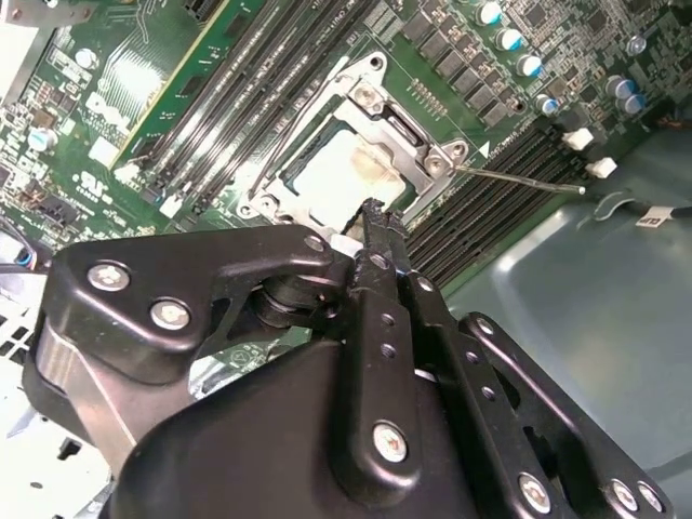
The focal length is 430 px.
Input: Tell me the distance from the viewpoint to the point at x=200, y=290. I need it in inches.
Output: 3.1 in
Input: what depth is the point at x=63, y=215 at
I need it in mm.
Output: 218 mm
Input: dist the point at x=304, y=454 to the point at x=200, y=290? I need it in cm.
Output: 3.4 cm
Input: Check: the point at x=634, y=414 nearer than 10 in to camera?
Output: yes
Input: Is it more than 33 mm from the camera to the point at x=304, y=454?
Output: yes
